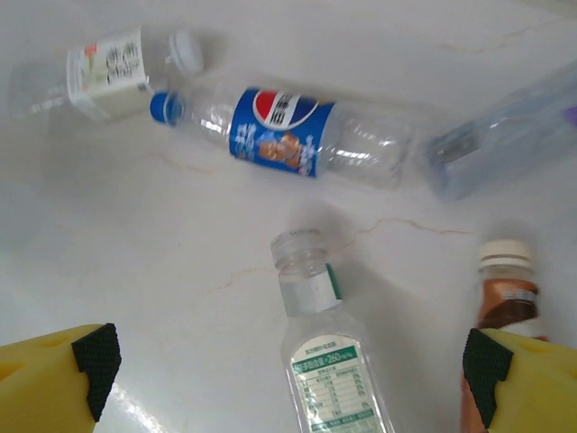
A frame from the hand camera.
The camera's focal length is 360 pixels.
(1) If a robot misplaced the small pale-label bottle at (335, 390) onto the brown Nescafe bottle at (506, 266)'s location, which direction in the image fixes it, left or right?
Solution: left
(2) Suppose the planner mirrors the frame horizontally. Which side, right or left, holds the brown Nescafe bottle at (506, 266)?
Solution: left
